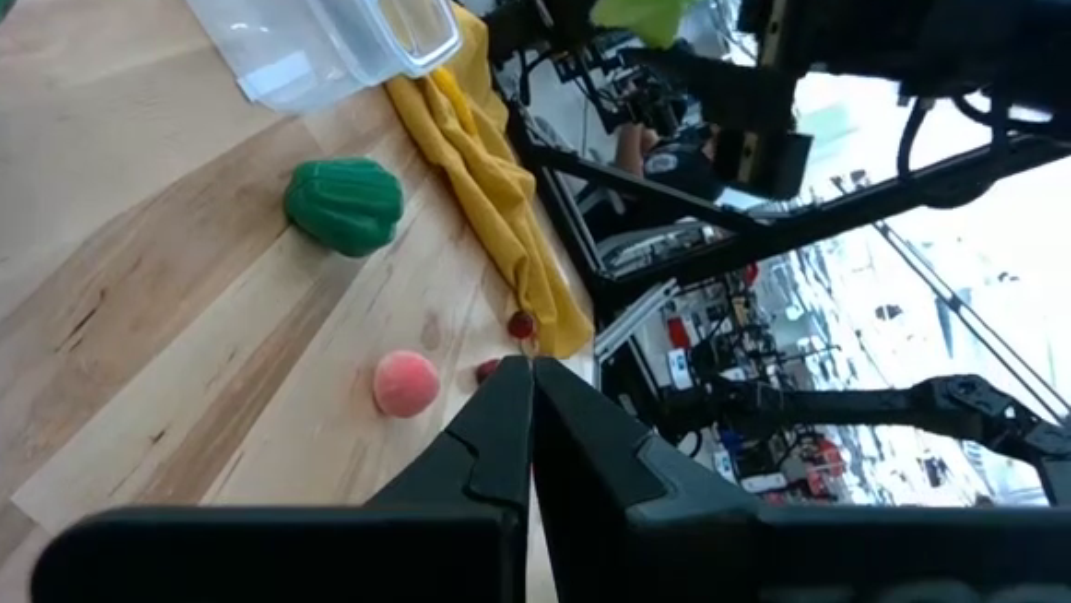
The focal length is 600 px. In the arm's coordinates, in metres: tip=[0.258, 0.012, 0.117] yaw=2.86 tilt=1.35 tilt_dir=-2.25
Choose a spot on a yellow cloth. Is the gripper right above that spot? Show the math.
Yellow cloth: pixel (450, 106)
Going straight down, the gripper lands at: (74, 535)
Error right in the image ≈ 0.121 m
Error up in the image ≈ 0.391 m
Image right, in the arm's axes = (cos(yaw), sin(yaw)) = (cos(2.86), sin(2.86)) = (-0.961, 0.278)
Image up, in the arm's axes = (-sin(yaw), cos(yaw)) = (-0.278, -0.961)
Move = error right × image right + error up × image up = 0.121 × (-0.961, 0.278) + 0.391 × (-0.278, -0.961) = (-0.225, -0.342) m
Goal = tip + move = (0.258, 0.012) + (-0.225, -0.342) = (0.033, -0.330) m
Distance to move = √((-0.225)² + (-0.342)²) = 0.409 m
Lined up (within 0.02 m)? 0.409 ≥ 0.02, so no
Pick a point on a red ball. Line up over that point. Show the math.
Red ball: pixel (404, 377)
Going straight down, the gripper lands at: (74, 535)
Error right in the image ≈ 0.111 m
Error up in the image ≈ 0.114 m
Image right, in the arm's axes = (cos(yaw), sin(yaw)) = (cos(2.86), sin(2.86)) = (-0.961, 0.278)
Image up, in the arm's axes = (-sin(yaw), cos(yaw)) = (-0.278, -0.961)
Move = error right × image right + error up × image up = 0.111 × (-0.961, 0.278) + 0.114 × (-0.278, -0.961) = (-0.138, -0.079) m
Goal = tip + move = (0.258, 0.012) + (-0.138, -0.079) = (0.120, -0.067) m
Distance to move = √((-0.138)² + (-0.079)²) = 0.159 m
Lined up before moving (within 0.02 m)? 0.159 ≥ 0.02, so no
